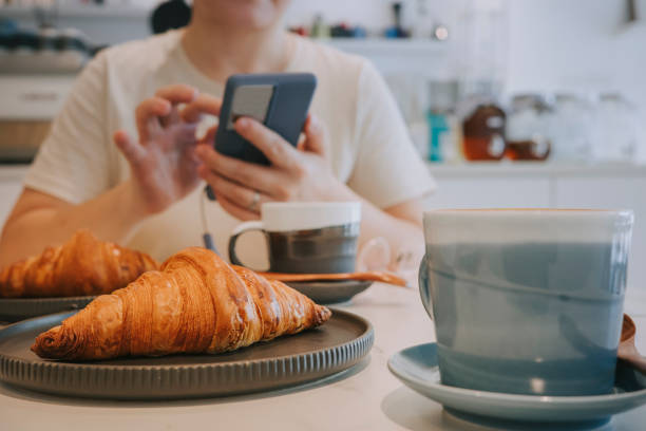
Q1. Report the longest visible dimension of the dark coffee mug @ x=306, y=236.
A1. 3.9 in.

Q2. The golden croissant @ x=182, y=313, length end to end?
A2. 6.2 in.

Q3. Is the smartphone small enough across to fit a 2 in opening?
A3. No.

Q4. Tell me the width of the blue ceramic mug @ x=527, y=298 in the real world.
A4. 3.5 in.

